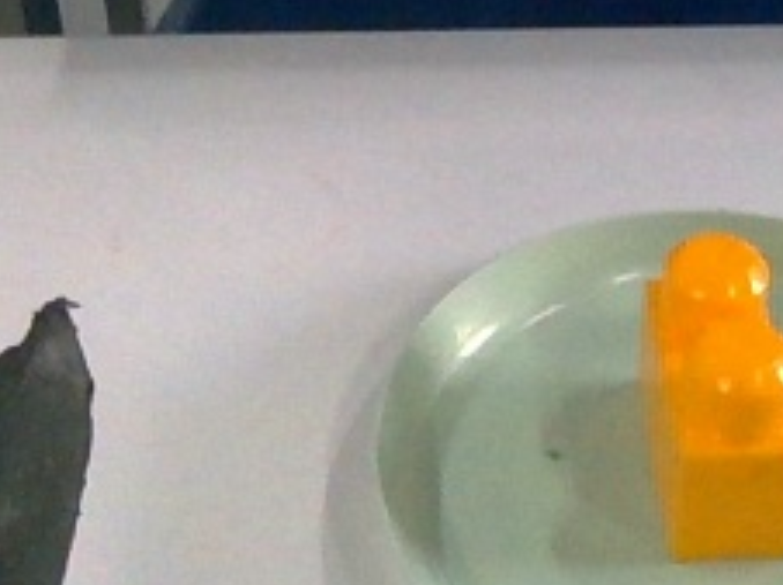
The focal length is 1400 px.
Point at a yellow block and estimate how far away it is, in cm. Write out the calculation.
Pixel: (725, 392)
Endpoints: (714, 233), (738, 561)
Apparent span = √((738 - 714)² + (561 - 233)²) = 329 px
Physical span ≈ 7.7 cm
Depth = focal length · physical span / apparent span = 1400 · 7.7 / 329 = 32.8 cm
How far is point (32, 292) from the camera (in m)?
0.421
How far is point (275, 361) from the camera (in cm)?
39.2
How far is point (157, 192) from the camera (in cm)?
46.8
